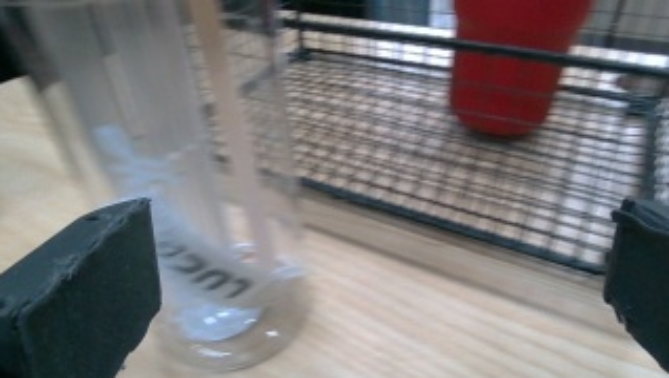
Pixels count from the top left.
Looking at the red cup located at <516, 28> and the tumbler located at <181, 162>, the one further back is the red cup.
